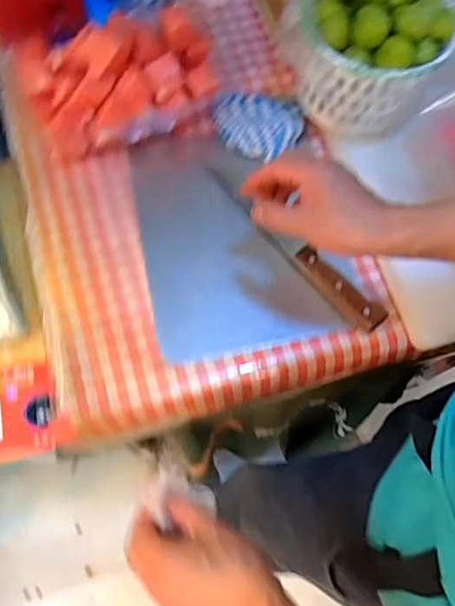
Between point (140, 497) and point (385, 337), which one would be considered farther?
point (140, 497)

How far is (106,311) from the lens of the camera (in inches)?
23.88

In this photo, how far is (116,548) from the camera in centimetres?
127.6

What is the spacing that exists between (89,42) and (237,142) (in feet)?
0.685

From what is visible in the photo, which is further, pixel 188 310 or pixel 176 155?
pixel 176 155

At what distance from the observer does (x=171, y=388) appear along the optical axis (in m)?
0.578

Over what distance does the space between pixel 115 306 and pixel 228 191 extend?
20.1cm

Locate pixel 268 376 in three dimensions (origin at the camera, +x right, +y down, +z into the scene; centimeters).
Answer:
(4.7, 8.4, 60.2)

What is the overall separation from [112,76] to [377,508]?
572 mm

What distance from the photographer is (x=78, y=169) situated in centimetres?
66.9

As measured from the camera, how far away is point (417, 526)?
0.453 metres

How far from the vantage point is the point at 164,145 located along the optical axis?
2.243 ft

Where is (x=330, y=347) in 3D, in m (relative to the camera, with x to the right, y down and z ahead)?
(0.117, 0.051, 0.600)

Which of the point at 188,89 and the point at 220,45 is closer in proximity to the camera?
the point at 188,89

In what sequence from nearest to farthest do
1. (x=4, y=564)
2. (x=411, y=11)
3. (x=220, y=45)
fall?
(x=411, y=11) → (x=220, y=45) → (x=4, y=564)

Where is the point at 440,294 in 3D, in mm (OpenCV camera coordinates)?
(244, -9, 606)

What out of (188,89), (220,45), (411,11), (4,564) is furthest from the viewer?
(4,564)

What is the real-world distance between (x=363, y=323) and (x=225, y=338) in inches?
6.11

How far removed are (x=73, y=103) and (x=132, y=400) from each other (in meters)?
0.355

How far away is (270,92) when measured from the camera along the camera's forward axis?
2.342 feet

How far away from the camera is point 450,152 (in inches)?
22.97

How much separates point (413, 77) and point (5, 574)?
4.370 ft

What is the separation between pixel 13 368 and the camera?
751 mm
